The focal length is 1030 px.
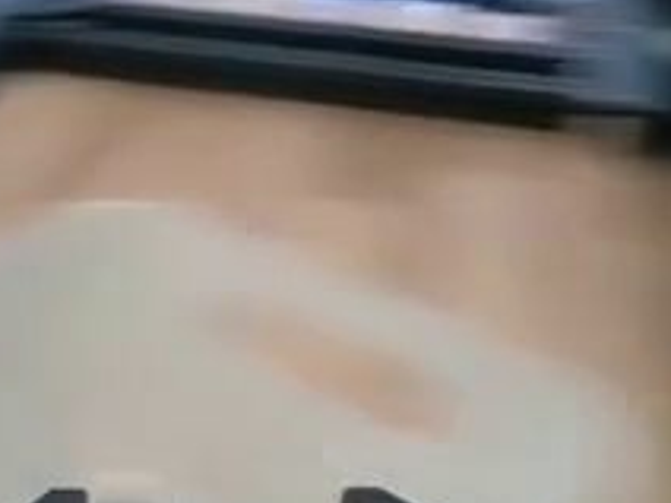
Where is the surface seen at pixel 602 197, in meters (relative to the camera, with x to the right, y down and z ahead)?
(0.111, -0.021, 0.479)

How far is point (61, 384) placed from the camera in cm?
26.6

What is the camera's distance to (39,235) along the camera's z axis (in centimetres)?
24.9

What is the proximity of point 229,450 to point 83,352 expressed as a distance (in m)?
0.05

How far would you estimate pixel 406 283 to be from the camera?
39.8cm

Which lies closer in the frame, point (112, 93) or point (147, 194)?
point (147, 194)

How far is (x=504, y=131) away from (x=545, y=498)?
272 millimetres

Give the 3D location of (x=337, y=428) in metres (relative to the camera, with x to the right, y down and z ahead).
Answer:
(0.000, 0.054, 0.317)

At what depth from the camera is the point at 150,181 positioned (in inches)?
18.05

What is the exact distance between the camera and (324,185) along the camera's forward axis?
1.538 feet

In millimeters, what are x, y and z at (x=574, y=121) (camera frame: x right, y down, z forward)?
(112, -61, 541)

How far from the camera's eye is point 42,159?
0.47 meters

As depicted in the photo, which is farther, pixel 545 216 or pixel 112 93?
pixel 112 93

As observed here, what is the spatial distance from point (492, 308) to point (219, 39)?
0.886 ft

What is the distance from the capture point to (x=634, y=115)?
1.731 ft

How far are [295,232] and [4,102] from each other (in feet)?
0.65

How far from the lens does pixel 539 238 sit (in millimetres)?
441

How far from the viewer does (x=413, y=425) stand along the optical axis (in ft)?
1.06

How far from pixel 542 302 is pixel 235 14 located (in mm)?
311

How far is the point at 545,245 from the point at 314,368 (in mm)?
134
